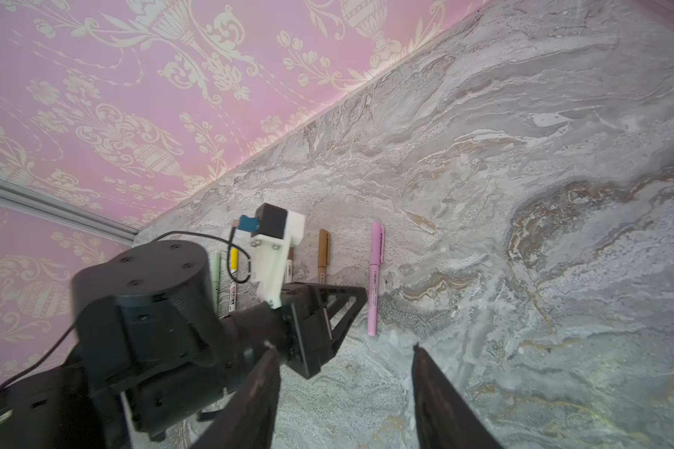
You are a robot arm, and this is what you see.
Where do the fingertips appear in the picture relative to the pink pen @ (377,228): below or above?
below
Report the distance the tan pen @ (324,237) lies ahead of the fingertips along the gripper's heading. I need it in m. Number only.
0.27
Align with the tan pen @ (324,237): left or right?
left
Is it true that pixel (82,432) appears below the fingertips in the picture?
yes
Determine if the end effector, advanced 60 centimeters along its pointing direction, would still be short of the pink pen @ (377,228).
no
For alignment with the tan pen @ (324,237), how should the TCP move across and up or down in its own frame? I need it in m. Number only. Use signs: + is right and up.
-0.02, -0.11
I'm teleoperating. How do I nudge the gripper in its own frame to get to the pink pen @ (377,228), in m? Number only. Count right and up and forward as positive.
0.05, -0.08, 0.24
